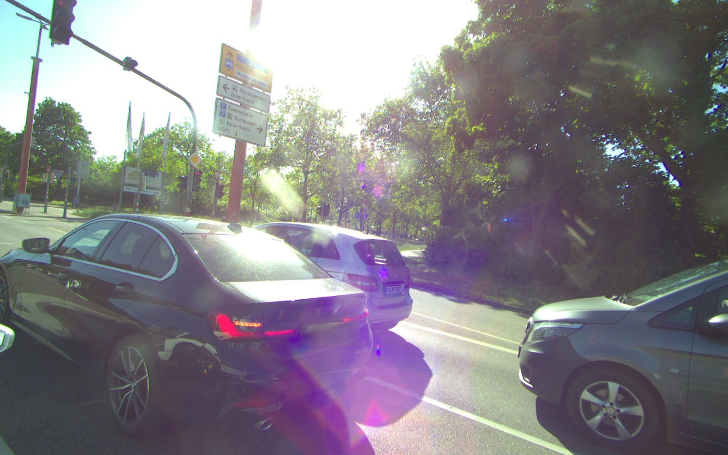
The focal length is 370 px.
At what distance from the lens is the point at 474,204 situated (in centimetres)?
1594

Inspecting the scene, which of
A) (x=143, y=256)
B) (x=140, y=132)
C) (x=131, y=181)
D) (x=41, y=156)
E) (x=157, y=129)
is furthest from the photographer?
(x=41, y=156)

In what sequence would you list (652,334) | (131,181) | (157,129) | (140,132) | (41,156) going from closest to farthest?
(652,334)
(131,181)
(140,132)
(157,129)
(41,156)

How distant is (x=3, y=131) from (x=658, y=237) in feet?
287

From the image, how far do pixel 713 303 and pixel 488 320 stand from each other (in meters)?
5.78

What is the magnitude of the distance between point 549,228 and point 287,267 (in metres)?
15.5

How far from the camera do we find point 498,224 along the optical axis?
710 inches

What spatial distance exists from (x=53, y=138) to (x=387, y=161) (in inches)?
2136

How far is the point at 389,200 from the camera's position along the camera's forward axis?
3068 cm

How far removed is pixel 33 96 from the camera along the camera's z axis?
25.3m

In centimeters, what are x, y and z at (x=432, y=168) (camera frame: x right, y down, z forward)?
(594, -598, 3347)

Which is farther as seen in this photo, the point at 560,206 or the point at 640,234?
the point at 560,206

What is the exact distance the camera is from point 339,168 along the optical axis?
35118 millimetres

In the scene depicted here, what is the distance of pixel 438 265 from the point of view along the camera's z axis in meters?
17.9

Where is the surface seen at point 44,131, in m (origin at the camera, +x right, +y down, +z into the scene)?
(-44.66, -14.20, 52.00)

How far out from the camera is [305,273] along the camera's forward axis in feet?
10.3

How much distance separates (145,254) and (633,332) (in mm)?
4046

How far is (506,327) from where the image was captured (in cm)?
820

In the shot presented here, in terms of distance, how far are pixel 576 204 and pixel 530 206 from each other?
11.1ft

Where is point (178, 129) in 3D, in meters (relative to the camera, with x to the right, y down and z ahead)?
(-19.98, -11.07, 39.84)

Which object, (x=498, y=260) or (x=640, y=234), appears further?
(x=498, y=260)

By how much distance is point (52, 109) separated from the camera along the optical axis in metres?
52.9

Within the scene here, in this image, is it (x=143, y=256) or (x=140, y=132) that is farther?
(x=140, y=132)
